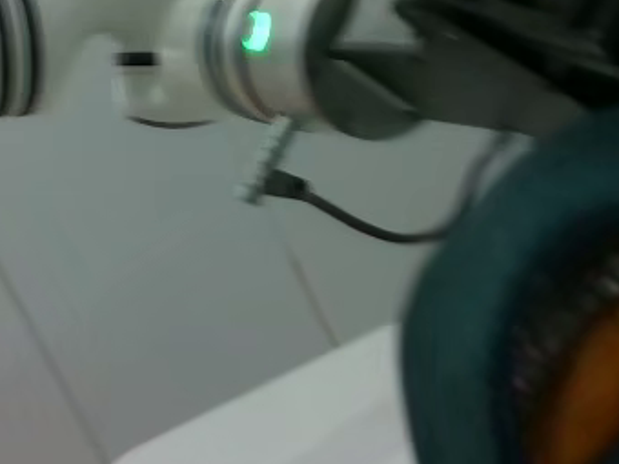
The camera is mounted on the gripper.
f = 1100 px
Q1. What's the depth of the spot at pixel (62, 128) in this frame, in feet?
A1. roughly 4.3 feet

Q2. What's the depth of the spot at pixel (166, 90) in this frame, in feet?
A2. roughly 1.5 feet

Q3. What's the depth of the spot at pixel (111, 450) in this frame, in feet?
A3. roughly 4.6 feet

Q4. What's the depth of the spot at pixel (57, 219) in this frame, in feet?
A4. roughly 4.3 feet

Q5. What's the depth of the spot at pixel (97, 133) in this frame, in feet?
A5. roughly 4.3 feet

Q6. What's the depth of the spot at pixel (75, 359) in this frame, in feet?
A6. roughly 4.5 feet

